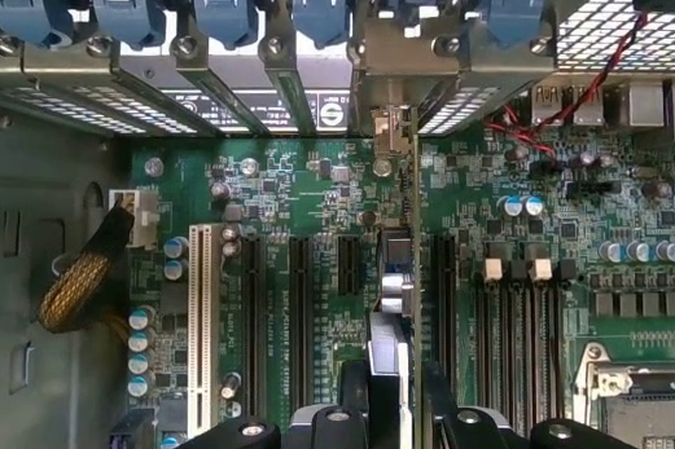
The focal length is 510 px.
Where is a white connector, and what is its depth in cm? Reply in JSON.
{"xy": [140, 201], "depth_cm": 20.4}
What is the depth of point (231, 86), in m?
0.14
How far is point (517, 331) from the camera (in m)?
0.22
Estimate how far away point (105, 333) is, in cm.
21.0
